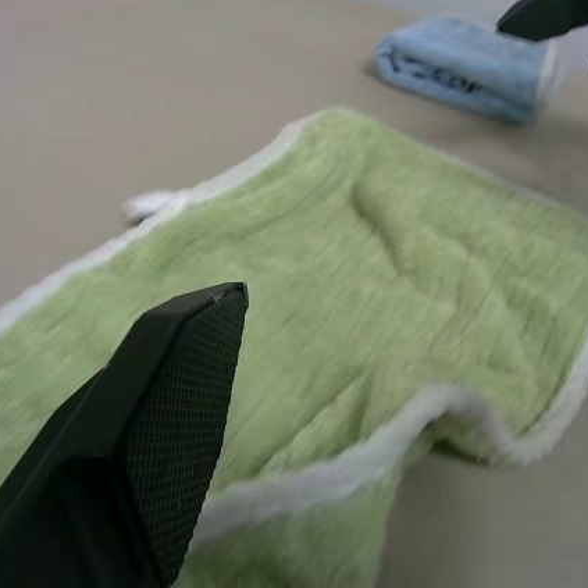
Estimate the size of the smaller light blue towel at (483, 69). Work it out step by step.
Physical size ~ 13.9 cm
Opposite edges: (380, 41), (549, 88)
Apparent size = sqrt((549 - 380)**2 + (88 - 41)**2) = 175 px
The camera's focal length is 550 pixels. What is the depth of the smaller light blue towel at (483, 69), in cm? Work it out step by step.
Distance from the camera = focal length * physical size / apparent size = 550 * 13.9 / 175 = 43.7 cm
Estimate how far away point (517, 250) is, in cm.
25.9
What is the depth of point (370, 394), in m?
0.162
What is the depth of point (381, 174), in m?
0.287
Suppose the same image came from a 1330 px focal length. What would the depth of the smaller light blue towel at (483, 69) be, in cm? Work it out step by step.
Distance from the camera = focal length * physical size / apparent size = 1330 * 13.9 / 175 = 105.6 cm
